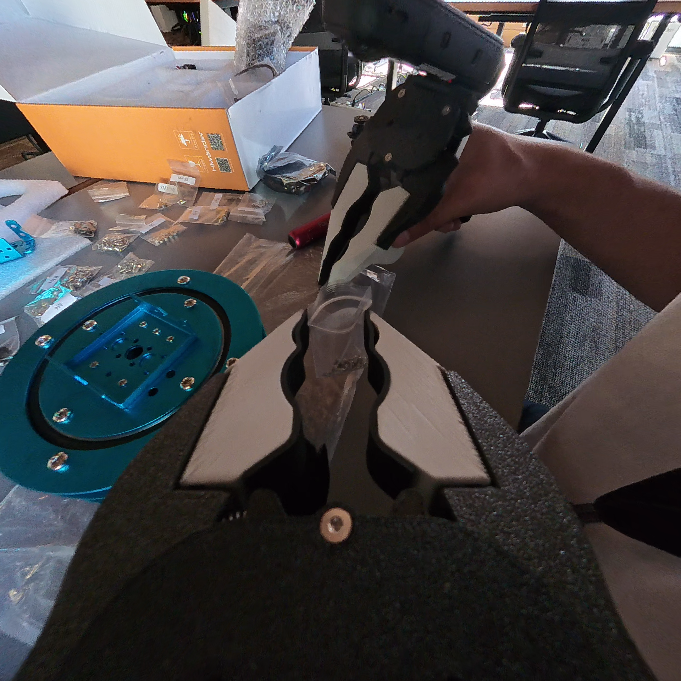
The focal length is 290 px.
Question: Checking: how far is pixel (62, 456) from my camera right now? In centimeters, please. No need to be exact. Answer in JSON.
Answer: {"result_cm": 11}

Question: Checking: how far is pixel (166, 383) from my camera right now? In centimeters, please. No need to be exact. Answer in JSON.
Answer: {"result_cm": 13}

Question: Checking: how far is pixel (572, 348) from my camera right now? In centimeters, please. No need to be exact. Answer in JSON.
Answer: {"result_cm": 111}

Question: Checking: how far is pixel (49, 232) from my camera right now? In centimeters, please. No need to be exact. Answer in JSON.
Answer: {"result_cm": 32}

